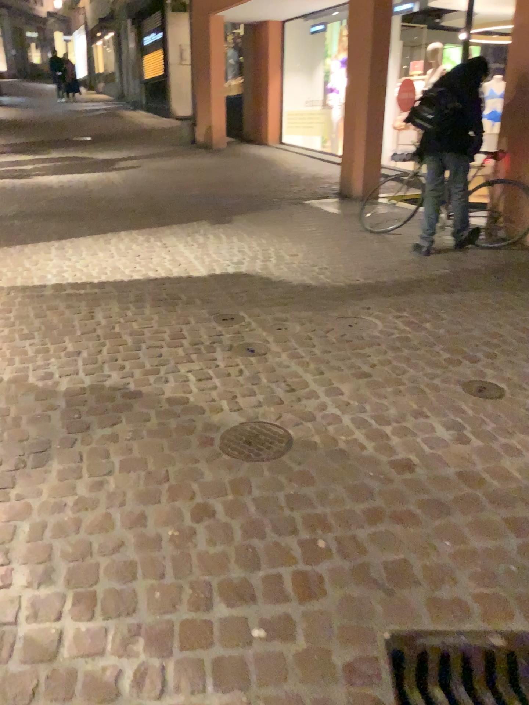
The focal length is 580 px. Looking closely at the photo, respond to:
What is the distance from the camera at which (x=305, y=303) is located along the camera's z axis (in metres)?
3.83

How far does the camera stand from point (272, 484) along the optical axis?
6.77 feet

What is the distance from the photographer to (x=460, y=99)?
4543 mm

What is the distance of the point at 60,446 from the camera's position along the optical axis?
2217 millimetres

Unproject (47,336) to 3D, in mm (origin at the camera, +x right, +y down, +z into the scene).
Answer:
(-1187, -48, 3207)

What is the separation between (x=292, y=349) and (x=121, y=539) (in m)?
1.57

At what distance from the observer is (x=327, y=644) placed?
149cm

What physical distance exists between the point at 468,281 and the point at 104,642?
3.61 metres

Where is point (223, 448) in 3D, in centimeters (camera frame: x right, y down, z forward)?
(-16, 40, 226)

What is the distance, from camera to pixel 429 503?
6.51 ft

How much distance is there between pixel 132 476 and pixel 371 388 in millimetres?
1209

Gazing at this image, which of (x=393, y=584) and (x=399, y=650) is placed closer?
(x=399, y=650)

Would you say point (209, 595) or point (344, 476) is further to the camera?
point (344, 476)

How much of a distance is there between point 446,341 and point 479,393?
603mm

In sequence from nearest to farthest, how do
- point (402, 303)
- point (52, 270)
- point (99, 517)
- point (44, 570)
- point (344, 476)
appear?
point (44, 570), point (99, 517), point (344, 476), point (402, 303), point (52, 270)

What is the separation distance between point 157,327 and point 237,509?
165 cm

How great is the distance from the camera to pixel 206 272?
14.3ft

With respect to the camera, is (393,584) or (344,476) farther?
(344,476)

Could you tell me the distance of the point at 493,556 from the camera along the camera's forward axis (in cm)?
177

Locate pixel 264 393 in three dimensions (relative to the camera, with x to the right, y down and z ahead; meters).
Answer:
(0.01, 0.22, 2.67)

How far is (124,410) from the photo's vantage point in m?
2.48

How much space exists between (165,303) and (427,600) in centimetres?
258

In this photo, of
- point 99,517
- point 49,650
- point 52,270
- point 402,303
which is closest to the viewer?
point 49,650
